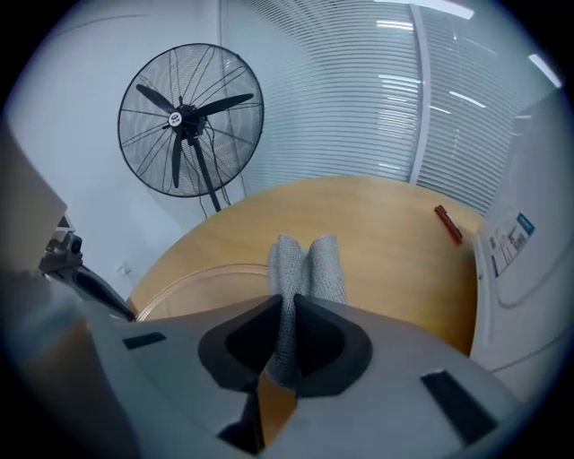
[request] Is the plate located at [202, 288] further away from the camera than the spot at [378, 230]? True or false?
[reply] False.
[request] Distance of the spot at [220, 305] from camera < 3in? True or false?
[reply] False.
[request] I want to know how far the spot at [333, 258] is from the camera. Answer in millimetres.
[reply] It's 117mm away.
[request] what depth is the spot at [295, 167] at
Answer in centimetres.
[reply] Around 73.0cm.
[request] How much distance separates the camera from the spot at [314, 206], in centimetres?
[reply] Looks like 26.9cm.
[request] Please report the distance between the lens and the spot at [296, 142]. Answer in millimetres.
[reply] That's 644mm.
